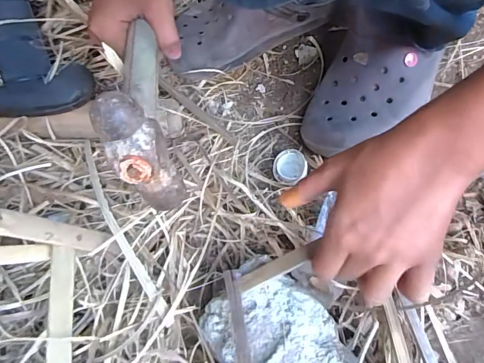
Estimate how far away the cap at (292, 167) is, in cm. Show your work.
Endpoints: (290, 148), (290, 185)
Physical size: about 4.1 cm
Size in pixels = 185 - 148 = 37 px
Focal length: about 370 px
Depth = focal length * physical size / size in pixels = 370 * 4.1 / 37 = 41.0 cm
